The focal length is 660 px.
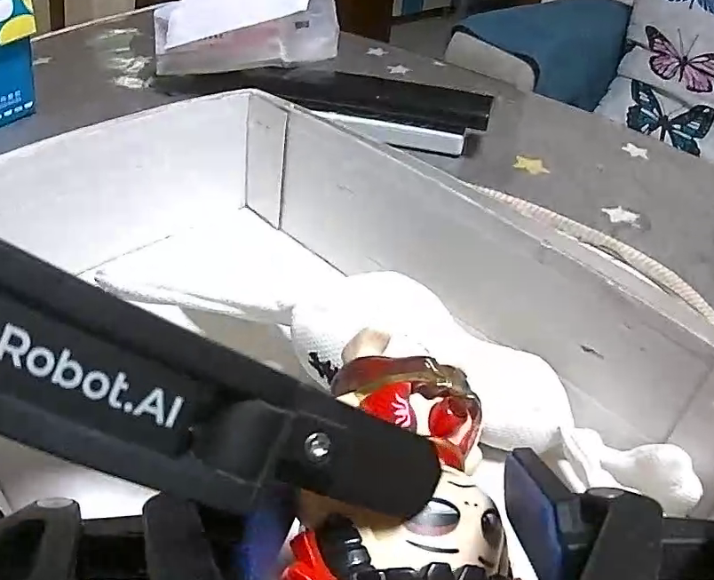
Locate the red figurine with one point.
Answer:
[428,398]

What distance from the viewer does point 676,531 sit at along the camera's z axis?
85 millimetres

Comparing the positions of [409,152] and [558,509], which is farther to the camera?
[409,152]

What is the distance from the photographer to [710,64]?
1.303 m

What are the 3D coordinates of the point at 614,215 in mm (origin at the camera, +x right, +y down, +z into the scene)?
(161, -47, 391)

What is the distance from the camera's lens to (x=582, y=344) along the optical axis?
0.226m

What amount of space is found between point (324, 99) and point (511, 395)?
0.289 meters

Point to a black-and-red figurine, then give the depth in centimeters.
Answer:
(419, 576), 12.3 centimeters

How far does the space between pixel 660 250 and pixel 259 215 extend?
231 mm

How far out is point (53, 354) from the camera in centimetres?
6.8

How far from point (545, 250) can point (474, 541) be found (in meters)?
0.126

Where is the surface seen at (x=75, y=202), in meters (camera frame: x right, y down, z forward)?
(-0.129, -0.040, 0.282)

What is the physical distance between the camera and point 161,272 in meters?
0.309

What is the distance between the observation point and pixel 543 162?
1.449ft

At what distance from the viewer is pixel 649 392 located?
0.688ft

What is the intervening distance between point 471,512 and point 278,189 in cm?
22.8

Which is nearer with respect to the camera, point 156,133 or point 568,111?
point 156,133

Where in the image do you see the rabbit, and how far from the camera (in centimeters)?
(487, 352), 22.1 centimeters

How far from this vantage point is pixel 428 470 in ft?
0.415

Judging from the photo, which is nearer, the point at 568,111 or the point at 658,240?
the point at 658,240
